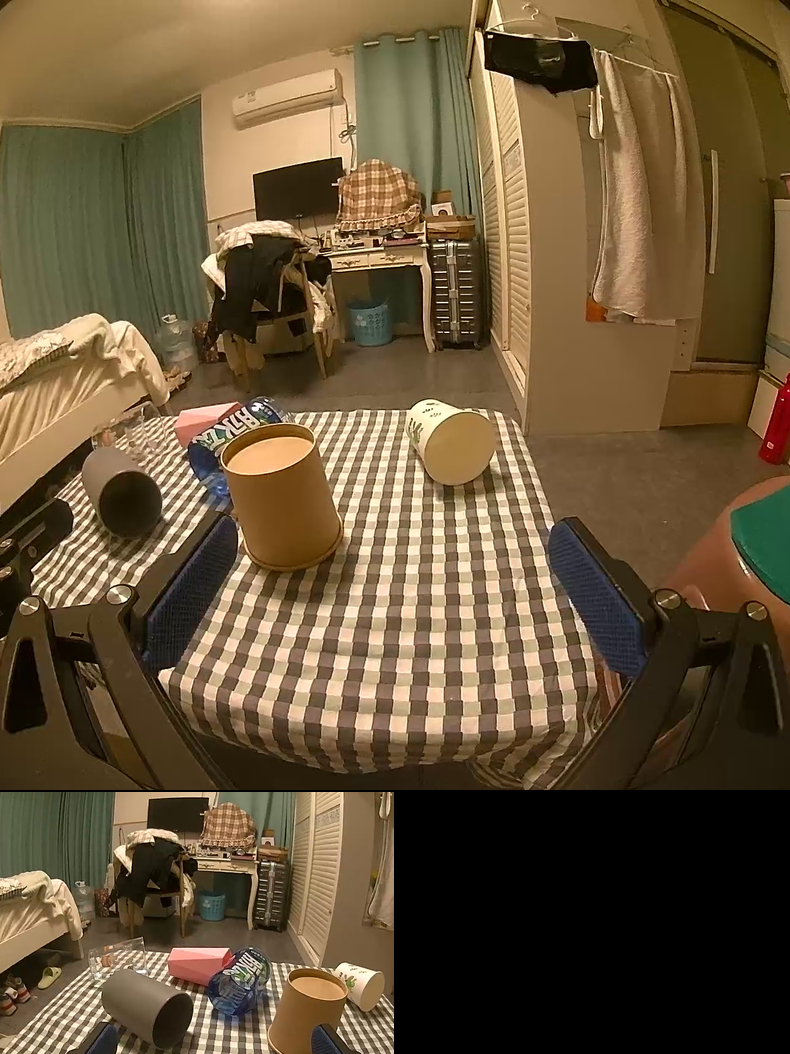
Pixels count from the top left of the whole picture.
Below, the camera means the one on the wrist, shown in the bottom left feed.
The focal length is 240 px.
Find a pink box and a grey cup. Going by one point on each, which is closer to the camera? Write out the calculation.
Pink box: at (197, 963), depth ≈ 37.2 cm
Grey cup: at (148, 1008), depth ≈ 23.2 cm
Compare the depths: 23.2 < 37.2
Closer: grey cup
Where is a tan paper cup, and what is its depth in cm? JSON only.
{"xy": [308, 1014], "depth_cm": 22.5}
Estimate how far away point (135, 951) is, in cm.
37.6
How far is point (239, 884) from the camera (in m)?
2.55
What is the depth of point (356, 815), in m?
0.94
